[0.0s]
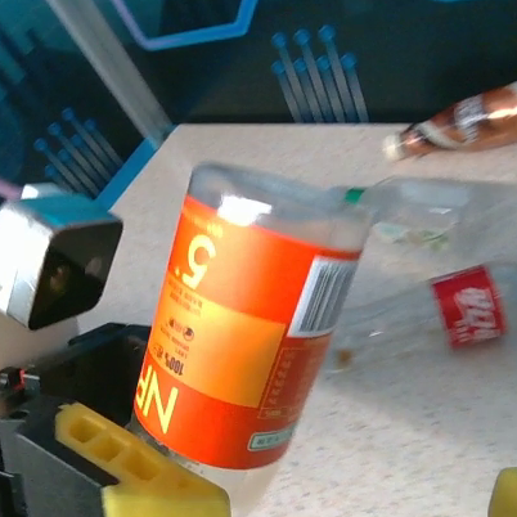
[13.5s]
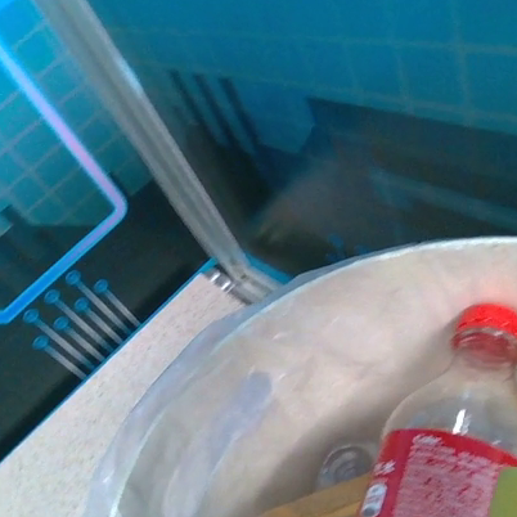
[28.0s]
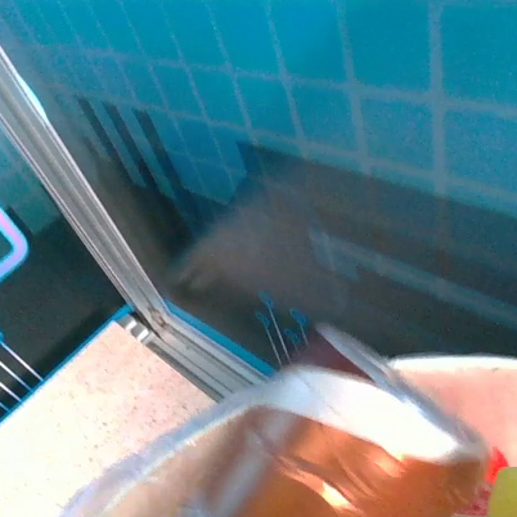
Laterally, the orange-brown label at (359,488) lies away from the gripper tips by 3 centimetres to the right.
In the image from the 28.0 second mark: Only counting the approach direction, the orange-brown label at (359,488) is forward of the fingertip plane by 2 centimetres.
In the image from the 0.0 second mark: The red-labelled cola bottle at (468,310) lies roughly 36 centimetres from the fingertips.
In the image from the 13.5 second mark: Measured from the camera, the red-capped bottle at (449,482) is 17 centimetres away.
